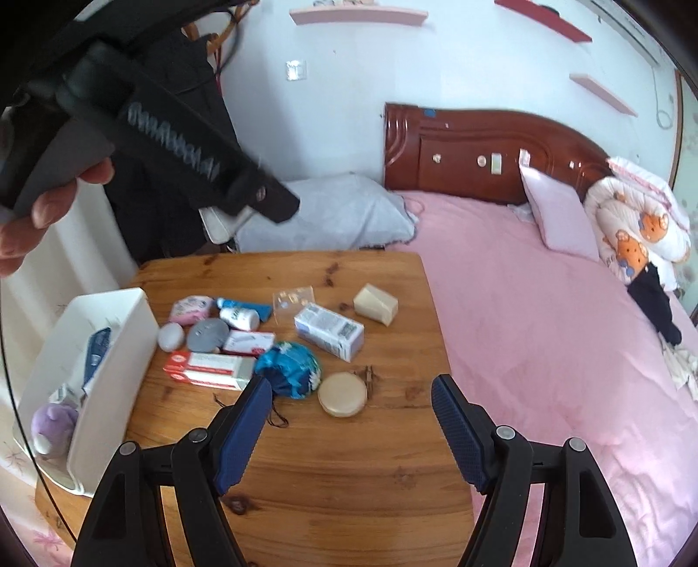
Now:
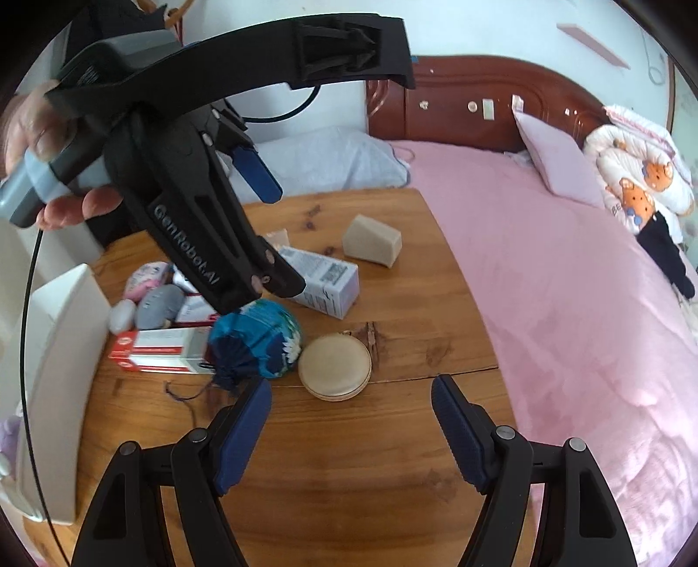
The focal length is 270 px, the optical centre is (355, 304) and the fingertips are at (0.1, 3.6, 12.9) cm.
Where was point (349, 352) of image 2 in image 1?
[352, 384]
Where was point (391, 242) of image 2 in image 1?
[390, 308]
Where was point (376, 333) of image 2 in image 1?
[372, 374]
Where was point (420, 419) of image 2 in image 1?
[398, 434]
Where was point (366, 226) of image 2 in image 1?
[372, 294]
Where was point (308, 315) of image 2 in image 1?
[326, 357]
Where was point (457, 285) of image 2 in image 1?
[436, 342]
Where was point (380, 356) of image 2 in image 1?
[373, 390]
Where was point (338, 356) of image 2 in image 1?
[345, 386]
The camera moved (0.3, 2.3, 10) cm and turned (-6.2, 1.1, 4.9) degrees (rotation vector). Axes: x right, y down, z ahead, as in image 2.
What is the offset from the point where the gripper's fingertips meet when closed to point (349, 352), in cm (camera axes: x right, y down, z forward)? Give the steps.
Same point in image 1: (352, 384)
Lens distortion: small
Corrected for the turn = (352, 384) rotated by (6.2, -1.1, -4.9) degrees = (352, 353)
Disparity in x = 352 - 349 = 3 px, too small to triangulate
Estimated depth: about 19.7 cm
Right of the camera = (x - centre x) * depth / focal length = (349 - 355) * 19.7 / 270 = -0.4 cm
Down from the camera = (y - centre y) * depth / focal length = (352 - 304) * 19.7 / 270 = 3.5 cm
From the fingertips = (right, down, depth) - fingertips = (-0.4, 3.5, 19.7) - (0.1, 3.6, 12.9) = (-0.5, -0.1, 6.8) cm
Between the fingers? no
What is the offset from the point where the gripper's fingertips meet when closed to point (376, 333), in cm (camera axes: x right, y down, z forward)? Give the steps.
Same point in image 1: (372, 374)
Lens distortion: small
Corrected for the turn = (372, 374) rotated by (6.2, -1.1, -4.9) degrees = (371, 342)
Disparity in y = 342 - 333 = 9 px, too small to triangulate
Estimated depth: about 22.5 cm
Right of the camera = (x - centre x) * depth / focal length = (376 - 355) * 22.5 / 270 = 1.8 cm
Down from the camera = (y - centre y) * depth / focal length = (333 - 304) * 22.5 / 270 = 2.4 cm
From the fingertips = (right, down, depth) - fingertips = (1.8, 2.4, 22.5) - (0.1, 3.6, 12.9) = (1.7, -1.2, 9.6) cm
Between the fingers? no
